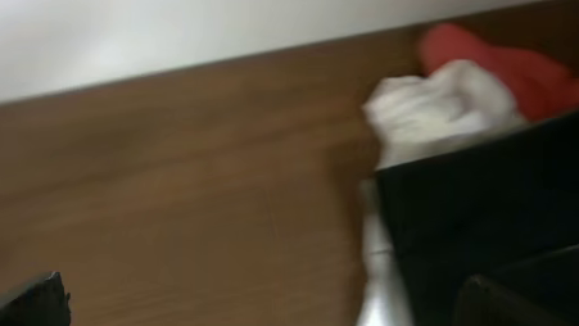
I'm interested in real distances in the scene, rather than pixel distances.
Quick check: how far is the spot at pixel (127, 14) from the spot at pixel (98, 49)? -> Looks like 5.1 cm.
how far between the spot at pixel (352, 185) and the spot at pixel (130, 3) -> The distance is about 25.8 cm.
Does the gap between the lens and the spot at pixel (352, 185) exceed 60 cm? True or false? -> false
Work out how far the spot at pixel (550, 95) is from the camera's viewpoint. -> It's roughly 41.9 cm from the lens.
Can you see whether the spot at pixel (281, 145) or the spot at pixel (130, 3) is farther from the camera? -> The spot at pixel (281, 145) is further away.
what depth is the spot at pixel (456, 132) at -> Its depth is about 38.2 cm.
